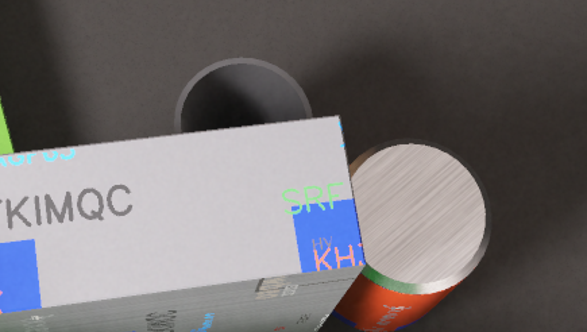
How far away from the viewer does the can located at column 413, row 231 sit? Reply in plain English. The estimated depth of the can located at column 413, row 231 from the camera is 628 mm.
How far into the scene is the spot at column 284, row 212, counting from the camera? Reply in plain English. As far as I can tell, the spot at column 284, row 212 is 516 mm from the camera.
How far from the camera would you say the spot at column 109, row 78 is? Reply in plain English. As far as I can tell, the spot at column 109, row 78 is 749 mm from the camera.
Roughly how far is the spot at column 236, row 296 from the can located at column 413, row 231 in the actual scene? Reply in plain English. The distance separating the spot at column 236, row 296 and the can located at column 413, row 231 is roughly 122 mm.
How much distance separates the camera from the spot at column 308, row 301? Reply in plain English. The depth of the spot at column 308, row 301 is 572 mm.
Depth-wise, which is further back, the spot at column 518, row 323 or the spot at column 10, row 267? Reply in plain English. Of the spot at column 518, row 323 and the spot at column 10, row 267, the more remote from the camera is the spot at column 518, row 323.
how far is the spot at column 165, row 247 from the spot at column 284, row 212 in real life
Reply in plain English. The distance separating the spot at column 284, row 212 and the spot at column 165, row 247 is roughly 46 mm.
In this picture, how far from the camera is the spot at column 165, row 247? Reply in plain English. The spot at column 165, row 247 sits 507 mm from the camera.
